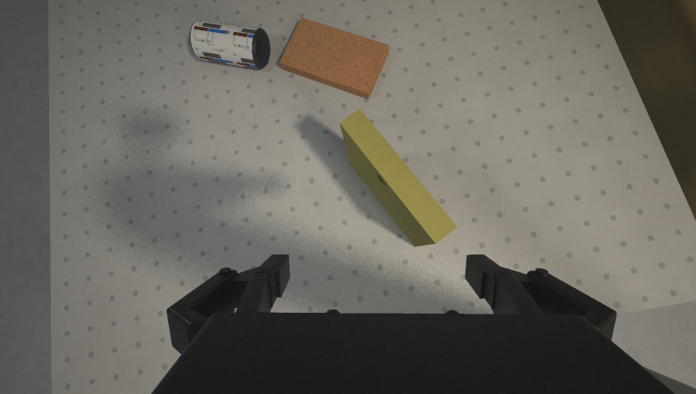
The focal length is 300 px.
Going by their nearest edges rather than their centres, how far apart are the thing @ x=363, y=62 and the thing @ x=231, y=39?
2.9cm

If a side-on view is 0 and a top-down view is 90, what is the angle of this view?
78°

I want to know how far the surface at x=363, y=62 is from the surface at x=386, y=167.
27.3cm

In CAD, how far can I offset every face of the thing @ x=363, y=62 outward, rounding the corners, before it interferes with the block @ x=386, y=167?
10.0cm

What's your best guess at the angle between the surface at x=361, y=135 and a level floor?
0°

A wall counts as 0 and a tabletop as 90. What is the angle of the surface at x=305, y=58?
90°

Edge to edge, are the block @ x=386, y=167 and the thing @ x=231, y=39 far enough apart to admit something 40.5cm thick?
no

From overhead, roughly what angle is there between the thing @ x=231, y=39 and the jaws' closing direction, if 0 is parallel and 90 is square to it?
13°

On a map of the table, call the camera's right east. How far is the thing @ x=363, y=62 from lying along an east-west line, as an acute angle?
23°

